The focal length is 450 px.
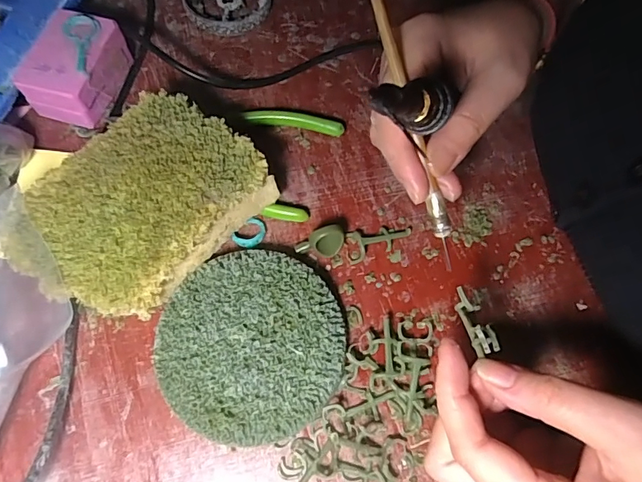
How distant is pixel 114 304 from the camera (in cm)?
24.4

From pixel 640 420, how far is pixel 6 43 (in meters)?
0.405

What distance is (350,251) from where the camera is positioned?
11.50 inches

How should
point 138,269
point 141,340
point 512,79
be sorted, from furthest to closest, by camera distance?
1. point 141,340
2. point 138,269
3. point 512,79

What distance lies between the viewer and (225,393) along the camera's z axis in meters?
0.239

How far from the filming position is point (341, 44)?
357 millimetres

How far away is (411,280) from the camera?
0.288 metres

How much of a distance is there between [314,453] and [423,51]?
218mm

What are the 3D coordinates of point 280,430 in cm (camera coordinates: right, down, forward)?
(-2.1, 9.9, 24.0)

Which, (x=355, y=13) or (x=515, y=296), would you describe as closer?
(x=515, y=296)

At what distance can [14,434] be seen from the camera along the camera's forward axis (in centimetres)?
25.0

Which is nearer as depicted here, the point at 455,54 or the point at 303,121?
the point at 455,54

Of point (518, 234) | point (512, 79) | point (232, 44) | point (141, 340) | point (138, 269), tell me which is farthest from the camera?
point (232, 44)

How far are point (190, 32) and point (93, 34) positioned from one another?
78 millimetres

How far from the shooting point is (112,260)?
0.245 meters

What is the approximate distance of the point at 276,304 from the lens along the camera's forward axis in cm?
25.6

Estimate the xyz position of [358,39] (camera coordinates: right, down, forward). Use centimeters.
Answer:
(3.0, -16.4, 35.9)

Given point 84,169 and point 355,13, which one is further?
point 355,13

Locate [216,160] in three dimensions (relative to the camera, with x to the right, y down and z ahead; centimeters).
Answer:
(-6.1, -4.7, 26.0)

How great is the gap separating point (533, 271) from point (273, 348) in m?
0.175

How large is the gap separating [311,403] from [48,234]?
172 mm

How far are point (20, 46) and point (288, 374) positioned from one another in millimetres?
281

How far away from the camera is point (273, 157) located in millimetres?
317
